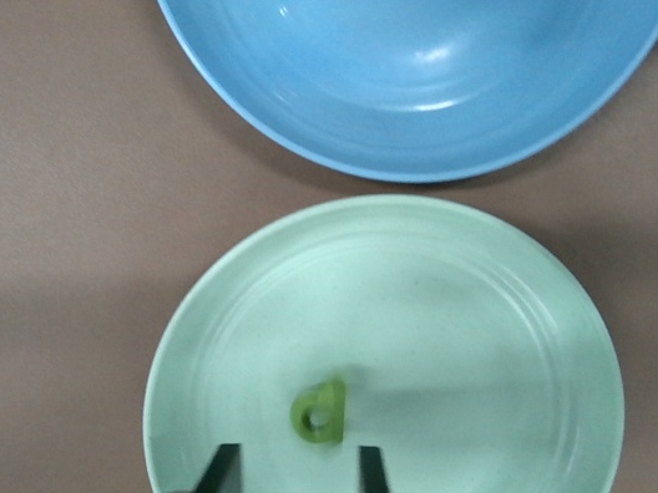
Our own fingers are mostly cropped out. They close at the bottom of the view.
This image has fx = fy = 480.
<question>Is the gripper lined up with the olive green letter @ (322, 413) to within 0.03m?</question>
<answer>yep</answer>
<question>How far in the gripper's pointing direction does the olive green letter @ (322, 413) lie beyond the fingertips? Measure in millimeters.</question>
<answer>Approx. 45mm.</answer>
